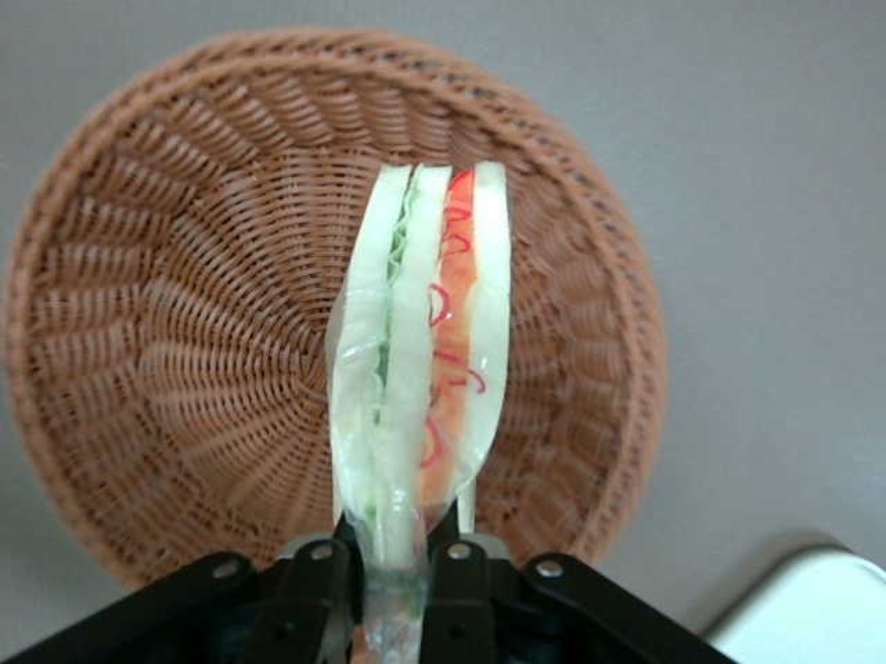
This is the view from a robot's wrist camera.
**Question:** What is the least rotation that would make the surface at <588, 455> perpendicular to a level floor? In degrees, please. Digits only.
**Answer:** 24

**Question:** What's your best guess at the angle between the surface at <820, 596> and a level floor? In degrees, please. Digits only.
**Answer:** 1

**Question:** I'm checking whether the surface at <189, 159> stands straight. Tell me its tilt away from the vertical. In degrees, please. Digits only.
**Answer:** 27

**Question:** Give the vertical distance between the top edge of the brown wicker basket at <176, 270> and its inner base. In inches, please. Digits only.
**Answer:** 1.9

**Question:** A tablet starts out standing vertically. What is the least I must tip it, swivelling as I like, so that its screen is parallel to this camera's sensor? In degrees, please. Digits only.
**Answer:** 79

